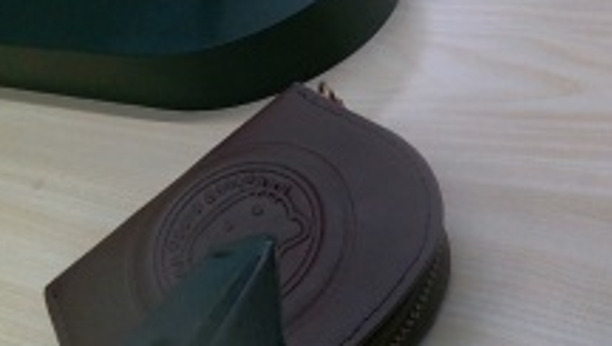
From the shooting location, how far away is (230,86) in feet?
0.874

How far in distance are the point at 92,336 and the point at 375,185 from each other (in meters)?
0.084

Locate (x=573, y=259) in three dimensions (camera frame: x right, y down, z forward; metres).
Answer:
(0.077, 0.024, 0.166)

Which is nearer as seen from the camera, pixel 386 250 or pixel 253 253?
pixel 253 253

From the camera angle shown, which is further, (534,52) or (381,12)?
(381,12)

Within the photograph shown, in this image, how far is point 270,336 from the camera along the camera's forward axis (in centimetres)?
9.7

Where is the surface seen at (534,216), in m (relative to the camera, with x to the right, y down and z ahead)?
(0.070, 0.013, 0.182)

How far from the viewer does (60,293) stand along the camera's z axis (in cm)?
18.4

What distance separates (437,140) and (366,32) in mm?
76

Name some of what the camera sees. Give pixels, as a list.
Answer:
- brown leather pouch (290, 248)

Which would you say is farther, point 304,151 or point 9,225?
point 9,225

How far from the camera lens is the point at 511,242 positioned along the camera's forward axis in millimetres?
178

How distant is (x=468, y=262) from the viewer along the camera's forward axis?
0.179 m

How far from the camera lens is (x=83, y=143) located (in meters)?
0.292

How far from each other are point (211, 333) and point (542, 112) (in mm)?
168

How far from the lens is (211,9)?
335 millimetres

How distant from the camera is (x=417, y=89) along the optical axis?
0.242 meters

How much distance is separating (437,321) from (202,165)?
85 mm
